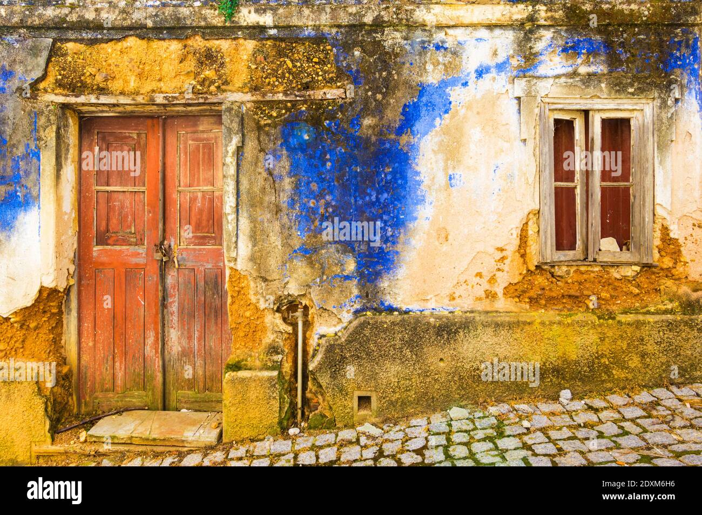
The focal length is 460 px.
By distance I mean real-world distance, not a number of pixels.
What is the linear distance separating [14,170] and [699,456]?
5796 millimetres

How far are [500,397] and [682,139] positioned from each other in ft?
9.34

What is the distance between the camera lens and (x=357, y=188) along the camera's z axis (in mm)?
4102

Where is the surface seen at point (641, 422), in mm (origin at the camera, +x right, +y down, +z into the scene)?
(2292, 1298, 3654)

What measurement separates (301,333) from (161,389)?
1508mm

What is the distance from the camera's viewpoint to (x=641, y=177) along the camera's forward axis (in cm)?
421

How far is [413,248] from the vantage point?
4137mm

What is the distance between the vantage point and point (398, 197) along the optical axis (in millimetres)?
4121

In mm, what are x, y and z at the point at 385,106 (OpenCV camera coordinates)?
(303, -1333, 4102)

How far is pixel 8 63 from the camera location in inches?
160

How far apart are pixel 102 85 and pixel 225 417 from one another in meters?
3.09

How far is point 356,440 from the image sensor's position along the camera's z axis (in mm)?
3818

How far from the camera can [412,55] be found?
13.5ft

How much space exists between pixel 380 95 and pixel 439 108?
1.74 feet

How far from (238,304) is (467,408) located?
221 centimetres

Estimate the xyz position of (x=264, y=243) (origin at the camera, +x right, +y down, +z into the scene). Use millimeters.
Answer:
(-766, -119, 4098)

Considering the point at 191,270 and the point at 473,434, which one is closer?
the point at 473,434

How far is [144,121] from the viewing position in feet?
14.4

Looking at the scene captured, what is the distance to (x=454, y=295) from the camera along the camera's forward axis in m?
4.16
